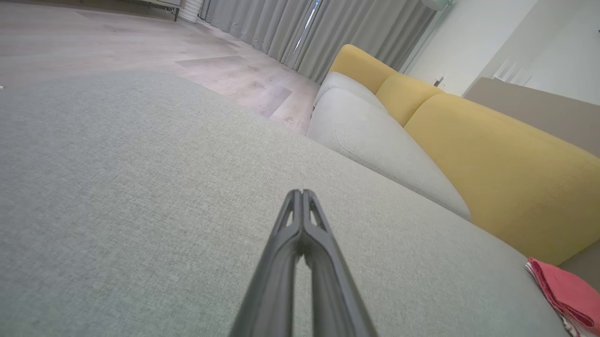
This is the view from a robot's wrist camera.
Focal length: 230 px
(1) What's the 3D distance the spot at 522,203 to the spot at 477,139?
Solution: The Euclidean distance from the spot at 522,203 to the spot at 477,139 measures 0.373 m.
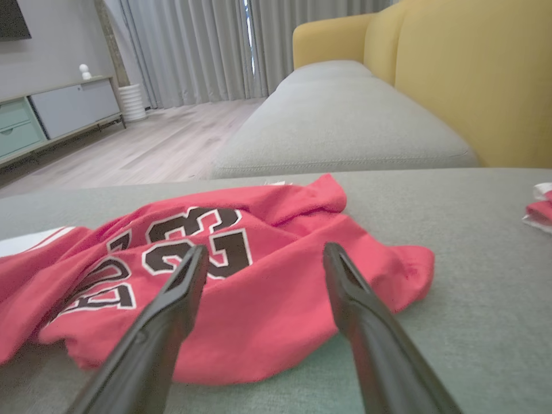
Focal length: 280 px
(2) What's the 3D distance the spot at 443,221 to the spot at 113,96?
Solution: The Euclidean distance from the spot at 443,221 to the spot at 113,96 measures 3.170 m.
